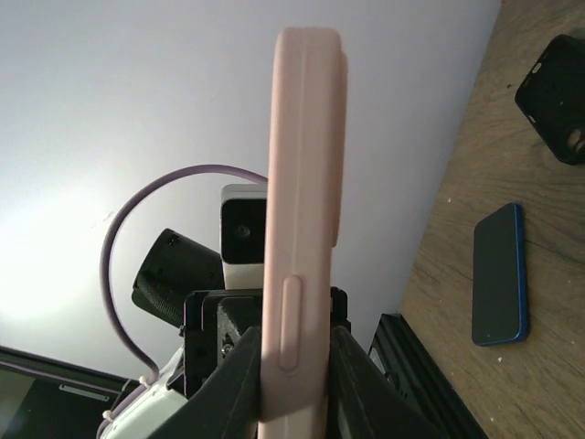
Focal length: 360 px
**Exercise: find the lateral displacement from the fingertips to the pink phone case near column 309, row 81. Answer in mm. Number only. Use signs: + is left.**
-2

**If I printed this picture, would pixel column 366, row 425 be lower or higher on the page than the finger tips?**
lower

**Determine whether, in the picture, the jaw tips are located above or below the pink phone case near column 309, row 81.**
below

